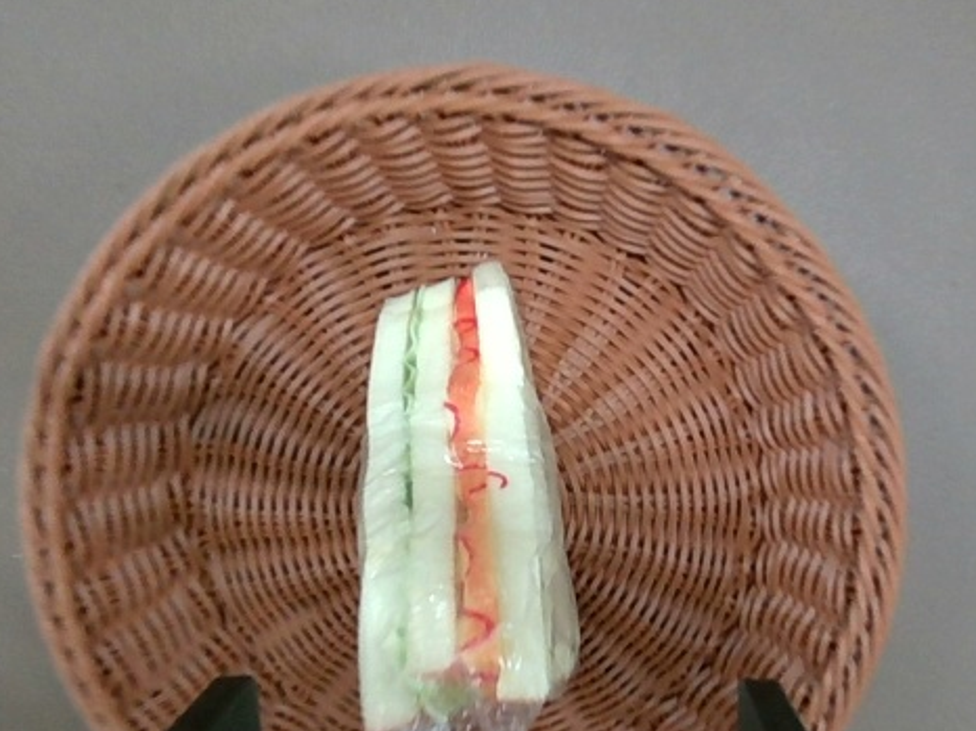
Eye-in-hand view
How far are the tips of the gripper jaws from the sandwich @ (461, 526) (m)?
0.061m.
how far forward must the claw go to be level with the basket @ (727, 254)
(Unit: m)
0.120m.
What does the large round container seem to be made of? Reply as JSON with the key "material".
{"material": "woven wicker or wicker-like plastic"}
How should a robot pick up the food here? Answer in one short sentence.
Grip it gently across its narrow sides so the soft bread and filling don't get squashed.
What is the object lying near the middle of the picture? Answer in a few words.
A wrapped sandwich
